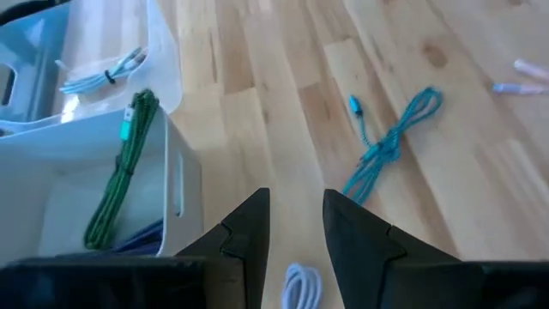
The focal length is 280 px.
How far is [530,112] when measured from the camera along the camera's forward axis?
25.4 centimetres

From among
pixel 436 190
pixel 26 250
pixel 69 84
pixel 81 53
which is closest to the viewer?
pixel 436 190

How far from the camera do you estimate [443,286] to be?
4.4 cm

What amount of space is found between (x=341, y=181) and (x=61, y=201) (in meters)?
0.300

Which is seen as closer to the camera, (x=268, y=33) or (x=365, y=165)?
(x=365, y=165)

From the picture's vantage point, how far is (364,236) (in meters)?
0.071

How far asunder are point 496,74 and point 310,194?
0.222 metres

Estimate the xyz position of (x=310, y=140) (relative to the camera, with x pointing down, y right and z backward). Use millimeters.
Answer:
(-17, 34, -284)

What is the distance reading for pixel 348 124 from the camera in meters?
0.283

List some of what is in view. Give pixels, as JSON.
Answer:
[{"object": "green cable", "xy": [120, 172]}, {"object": "pale cable", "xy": [104, 75]}]

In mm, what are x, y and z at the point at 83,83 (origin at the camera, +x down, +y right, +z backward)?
(-93, -245, -350)

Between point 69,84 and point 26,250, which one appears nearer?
point 26,250

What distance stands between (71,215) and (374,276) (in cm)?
33.1

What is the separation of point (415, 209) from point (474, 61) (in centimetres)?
17.4

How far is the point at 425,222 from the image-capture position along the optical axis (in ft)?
0.768

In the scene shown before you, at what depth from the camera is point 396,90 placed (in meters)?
0.288

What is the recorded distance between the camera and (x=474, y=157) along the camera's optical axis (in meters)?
0.248

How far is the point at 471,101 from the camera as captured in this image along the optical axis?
10.59 inches
